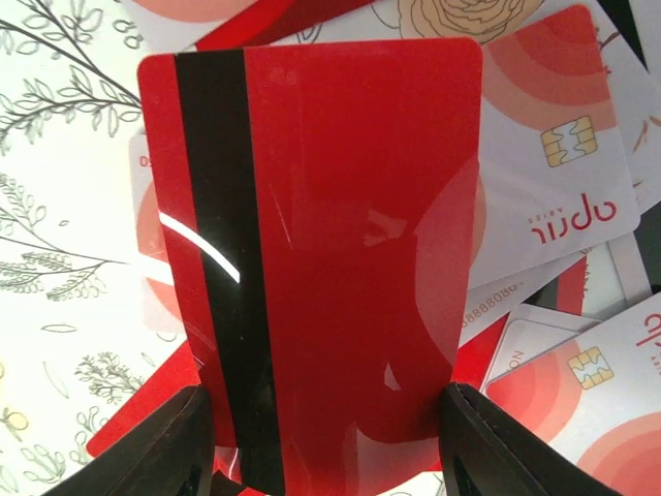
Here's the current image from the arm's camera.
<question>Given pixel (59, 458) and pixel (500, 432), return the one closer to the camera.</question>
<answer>pixel (500, 432)</answer>
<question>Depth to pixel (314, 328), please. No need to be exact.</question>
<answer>~8 cm</answer>
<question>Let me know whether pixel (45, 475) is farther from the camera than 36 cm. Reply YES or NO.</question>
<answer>NO</answer>
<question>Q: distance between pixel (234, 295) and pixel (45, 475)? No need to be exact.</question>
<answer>~13 cm</answer>
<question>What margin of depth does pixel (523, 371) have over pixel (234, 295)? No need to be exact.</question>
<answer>~4 cm</answer>
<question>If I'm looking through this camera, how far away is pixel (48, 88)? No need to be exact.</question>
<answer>~11 cm</answer>
